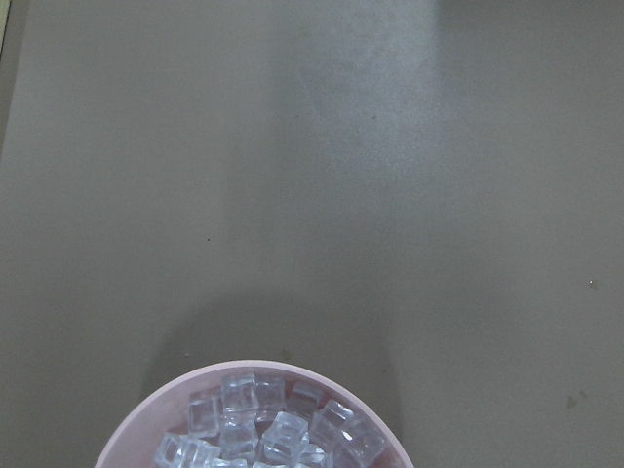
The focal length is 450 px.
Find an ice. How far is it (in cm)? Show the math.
Position in the image: (269, 387)
Edge pixels: (258, 398), (284, 398)
Apparent size = 284 − 258 = 26 px
Real size ≈ 1.7 cm
Distance = focal length × real size ÷ apparent size = 450 × 1.7 ÷ 26 = 29.4 cm
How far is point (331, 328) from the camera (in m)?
0.35
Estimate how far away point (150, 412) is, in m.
0.27
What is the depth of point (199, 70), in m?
0.41
